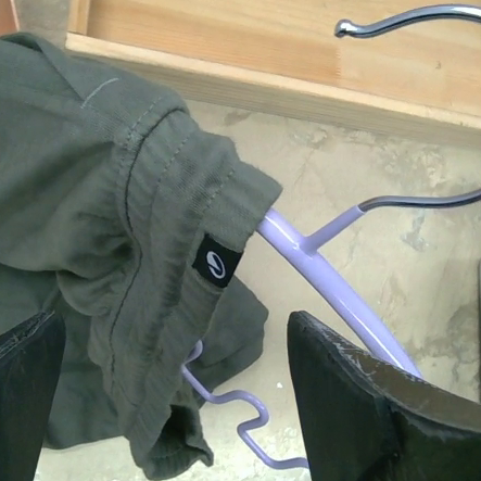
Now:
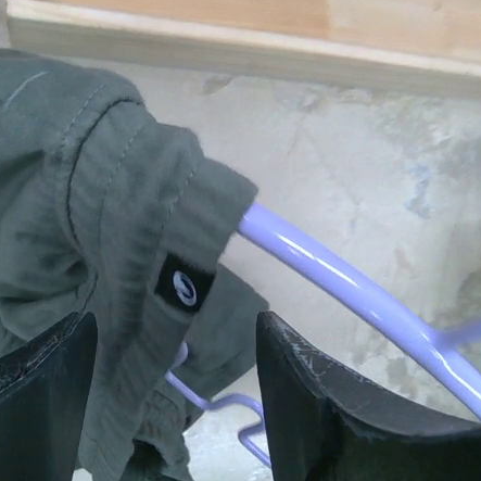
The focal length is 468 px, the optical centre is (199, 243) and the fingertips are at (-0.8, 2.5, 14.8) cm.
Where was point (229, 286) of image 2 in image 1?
[235, 290]
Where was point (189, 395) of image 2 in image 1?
[194, 384]
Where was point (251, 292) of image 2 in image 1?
[253, 299]
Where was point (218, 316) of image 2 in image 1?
[223, 314]
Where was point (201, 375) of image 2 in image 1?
[204, 366]
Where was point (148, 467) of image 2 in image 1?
[169, 441]
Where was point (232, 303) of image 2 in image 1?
[235, 305]
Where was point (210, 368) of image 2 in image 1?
[212, 360]
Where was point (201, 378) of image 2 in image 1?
[204, 369]
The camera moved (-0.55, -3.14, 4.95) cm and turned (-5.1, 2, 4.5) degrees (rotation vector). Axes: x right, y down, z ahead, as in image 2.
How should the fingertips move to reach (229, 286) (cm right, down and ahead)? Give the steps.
Match in image 1: (235, 290)
Lens distortion: small
With the camera's turn undone = (235, 290) rotated by (5.1, -2, -4.5) degrees = (220, 246)
Disparity in y = 246 - 286 = -40 px
Pixels from centre = 246 - 243 = 3 px
Depth = (focal length * move down - pixels from centre * move ahead) / disparity = (468 * (-3.14) - 3 * 4.95) / (-40) = (-1469.52 - 14.85) / (-40) = -1484.37 / (-40) = 37.1 cm
Right of the camera = (x - centre x) * depth / focal length = (229 - 199) * 37.1 / 468 = 2.4 cm
Down from the camera = (y - centre y) * depth / focal length = (286 - 243) * 37.1 / 468 = 3.4 cm
Offset = (right, down, depth) - fingertips = (2.4, 3.4, 37.1) - (-0.8, 2.5, 14.8) = (3.2, 0.9, 22.3) cm
Would closing now pinch that exact spot? no
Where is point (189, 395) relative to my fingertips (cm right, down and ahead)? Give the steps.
Match in image 1: (194, 384)
Lens distortion: small
With the camera's turn undone = (194, 384) rotated by (5.1, -2, -4.5) degrees = (187, 340)
Disparity in y = 340 - 395 = -55 px
Pixels from centre = 340 - 243 = 97 px
Depth = (focal length * move down - pixels from centre * move ahead) / disparity = (468 * (-3.14) - 97 * 4.95) / (-55) = (-1469.52 - 480.15) / (-55) = -1949.67 / (-55) = 35.4 cm
Right of the camera = (x - centre x) * depth / focal length = (189 - 199) * 35.4 / 468 = -0.8 cm
Down from the camera = (y - centre y) * depth / focal length = (395 - 243) * 35.4 / 468 = 11.5 cm
Offset = (right, down, depth) - fingertips = (-0.8, 11.5, 35.4) - (-0.8, 2.5, 14.8) = (0.0, 9.0, 20.6) cm
Would closing now pinch that exact spot? no
